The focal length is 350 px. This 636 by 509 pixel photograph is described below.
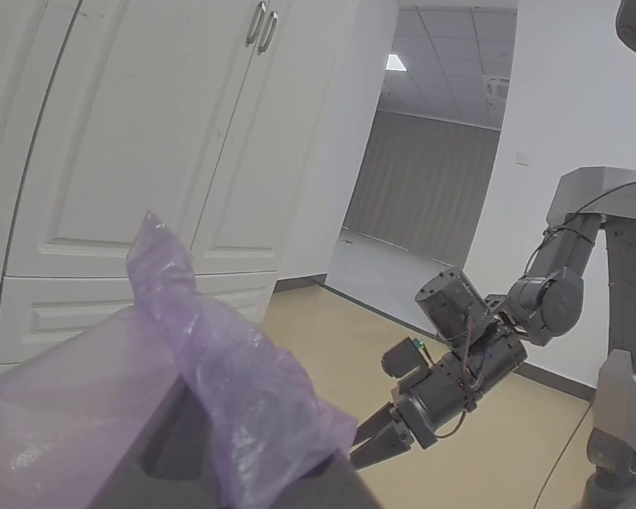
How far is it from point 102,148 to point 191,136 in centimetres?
19.7

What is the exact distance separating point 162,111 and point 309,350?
138.4cm

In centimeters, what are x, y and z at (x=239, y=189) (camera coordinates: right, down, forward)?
(-19.0, -15.4, 82.4)

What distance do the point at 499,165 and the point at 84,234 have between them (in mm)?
2387

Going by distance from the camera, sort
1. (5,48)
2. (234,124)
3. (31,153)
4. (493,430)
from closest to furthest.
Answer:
(5,48)
(31,153)
(234,124)
(493,430)

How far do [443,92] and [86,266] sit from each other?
5298 millimetres

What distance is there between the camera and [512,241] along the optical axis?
222.4cm

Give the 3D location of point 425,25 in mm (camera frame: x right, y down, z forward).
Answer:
(1395, -2544, 3517)

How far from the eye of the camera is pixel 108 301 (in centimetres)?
61.9

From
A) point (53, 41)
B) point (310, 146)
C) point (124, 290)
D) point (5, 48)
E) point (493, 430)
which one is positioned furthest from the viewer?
point (493, 430)

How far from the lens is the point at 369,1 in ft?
6.747

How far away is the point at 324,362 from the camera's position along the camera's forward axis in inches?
64.85

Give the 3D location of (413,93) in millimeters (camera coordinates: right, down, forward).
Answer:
(1445, -2189, 4639)

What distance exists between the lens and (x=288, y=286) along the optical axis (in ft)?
8.084

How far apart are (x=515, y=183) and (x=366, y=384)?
5.158 ft

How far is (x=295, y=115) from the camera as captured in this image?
899 millimetres

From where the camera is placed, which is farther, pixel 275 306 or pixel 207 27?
pixel 275 306

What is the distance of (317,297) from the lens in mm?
2587

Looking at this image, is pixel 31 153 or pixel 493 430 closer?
pixel 31 153

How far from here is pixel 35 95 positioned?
0.351 m

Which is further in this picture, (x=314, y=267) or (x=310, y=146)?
(x=314, y=267)

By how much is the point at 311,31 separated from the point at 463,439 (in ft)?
5.124

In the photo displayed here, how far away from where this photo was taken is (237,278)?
95.8 cm
